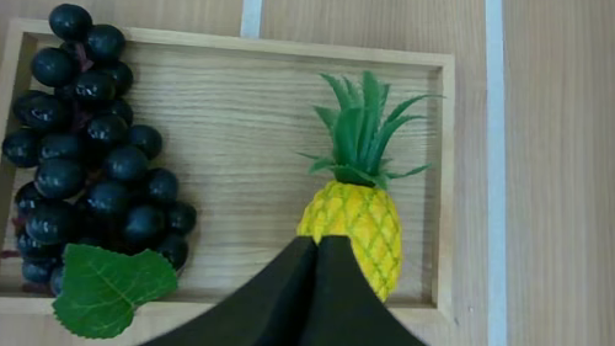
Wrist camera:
- the pineapple depth value: 24 centimetres
- the wooden tray depth value: 29 centimetres
- the green leaf @ [106, 285] depth value: 23 centimetres
- object width the green leaf @ [106, 285]: 5 centimetres
